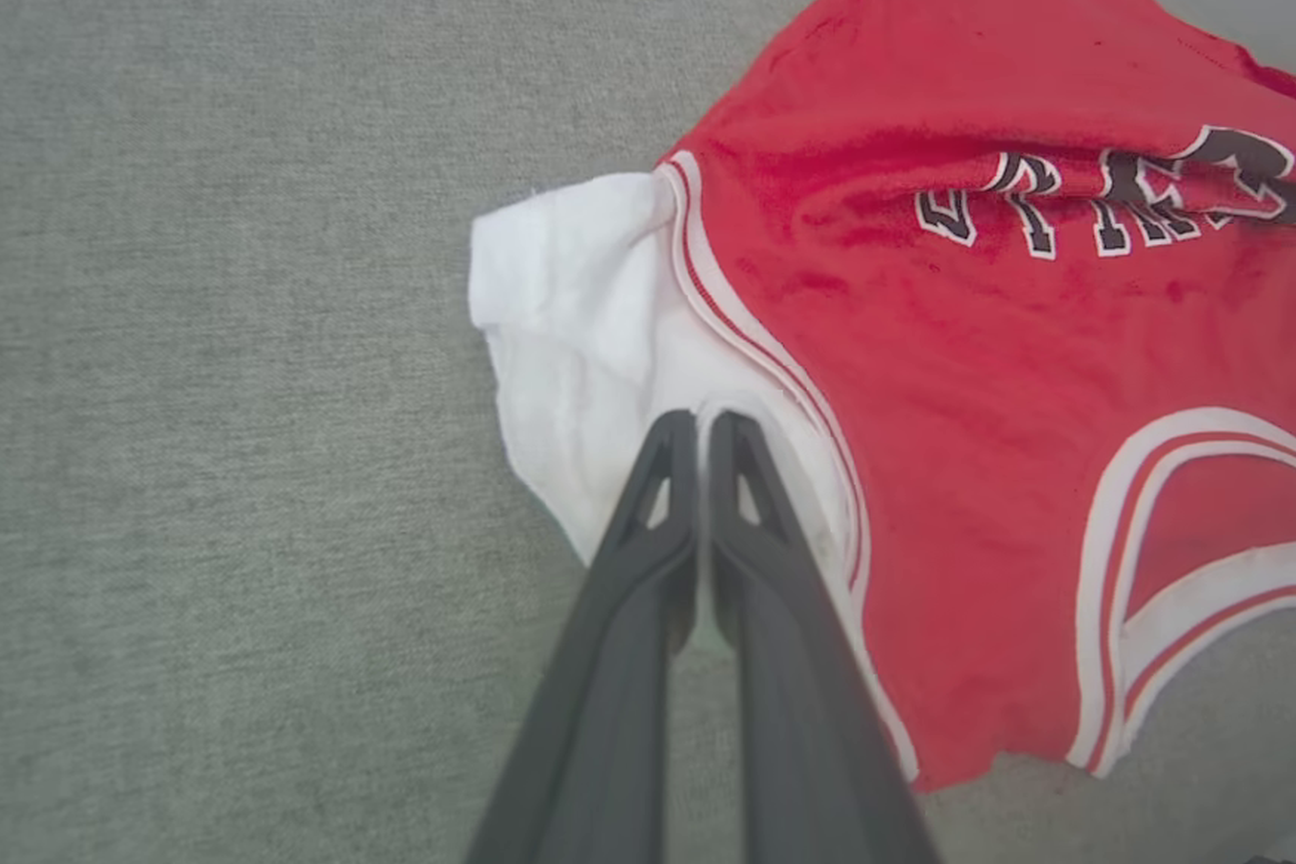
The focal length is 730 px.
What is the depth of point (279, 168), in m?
0.18
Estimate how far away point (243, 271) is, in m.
0.17
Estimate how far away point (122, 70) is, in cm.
18.0
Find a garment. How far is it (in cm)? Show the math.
Position in the image: (1009, 228)
Opposite edges: (811, 7), (1268, 611)
Size in pixels = √((1268 − 811)² + (611 − 7)²) = 757 px
True size ≈ 25.4 cm
Depth = focal length × true size / size in pixels = 730 × 25.4 / 757 = 24.5 cm
